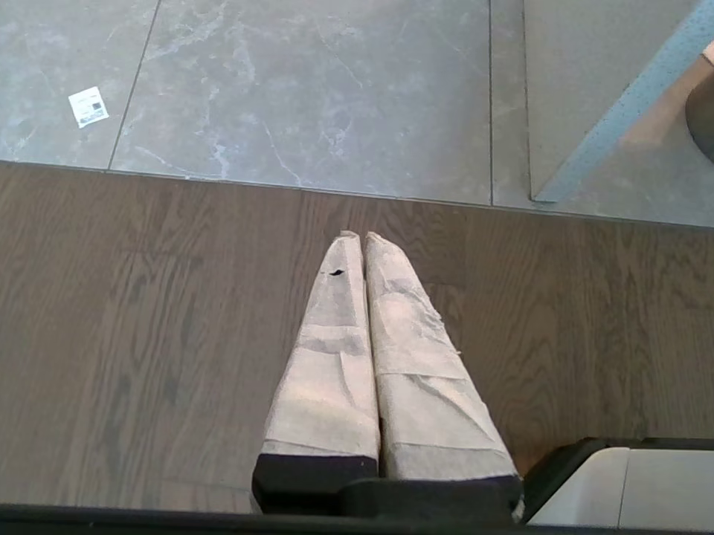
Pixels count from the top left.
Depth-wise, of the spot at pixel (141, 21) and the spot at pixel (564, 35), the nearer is the spot at pixel (564, 35).
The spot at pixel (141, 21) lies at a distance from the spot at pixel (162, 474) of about 80.2cm.
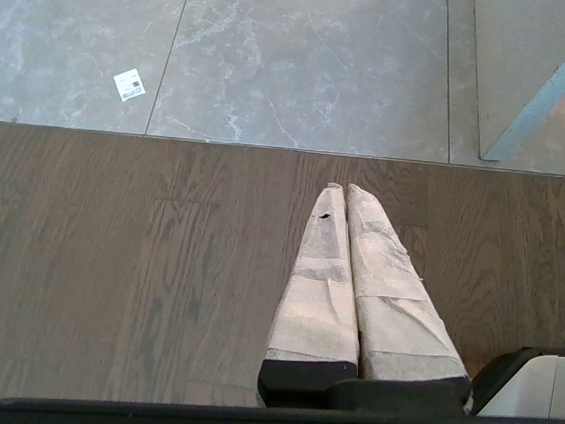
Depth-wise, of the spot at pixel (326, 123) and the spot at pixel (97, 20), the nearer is the spot at pixel (326, 123).
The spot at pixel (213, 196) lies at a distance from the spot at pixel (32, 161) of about 39.1cm.
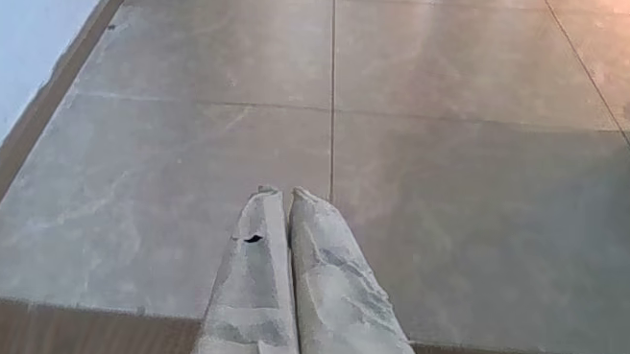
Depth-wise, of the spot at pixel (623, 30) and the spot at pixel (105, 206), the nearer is the spot at pixel (105, 206).
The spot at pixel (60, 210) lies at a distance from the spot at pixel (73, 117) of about 31.6cm.
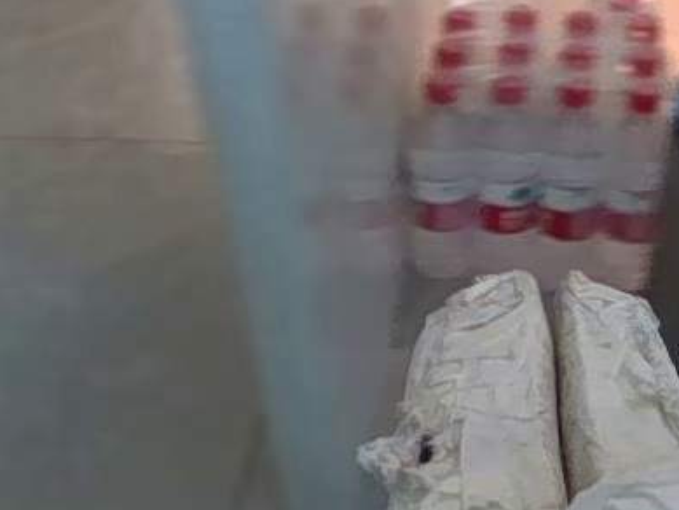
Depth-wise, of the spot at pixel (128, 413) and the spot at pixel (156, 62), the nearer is the spot at pixel (128, 413).
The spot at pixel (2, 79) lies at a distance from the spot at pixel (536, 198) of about 84.1cm.
